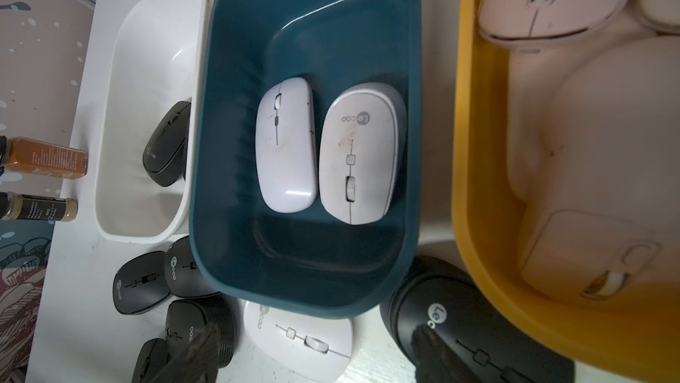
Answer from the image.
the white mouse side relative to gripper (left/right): left
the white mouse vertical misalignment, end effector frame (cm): 8.7 down
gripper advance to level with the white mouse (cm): 5.5
